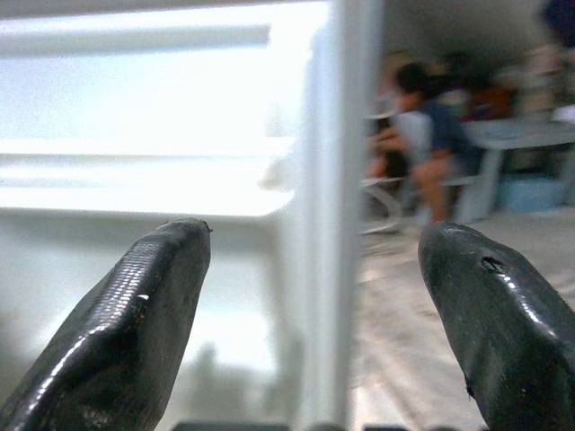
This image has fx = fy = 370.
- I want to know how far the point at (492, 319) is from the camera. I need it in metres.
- Roughly 0.068 metres.
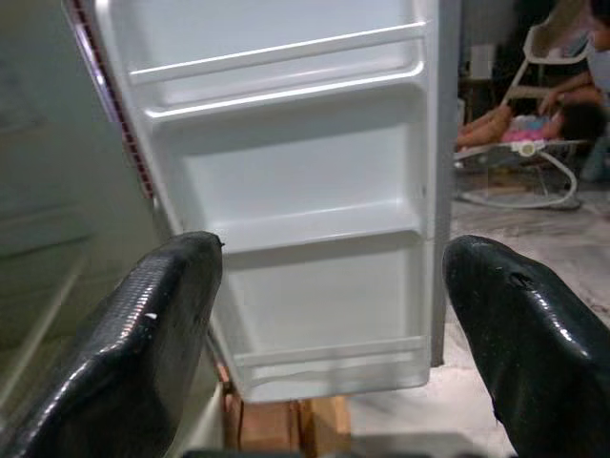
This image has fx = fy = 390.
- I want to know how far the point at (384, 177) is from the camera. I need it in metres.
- Roughly 0.519 metres.
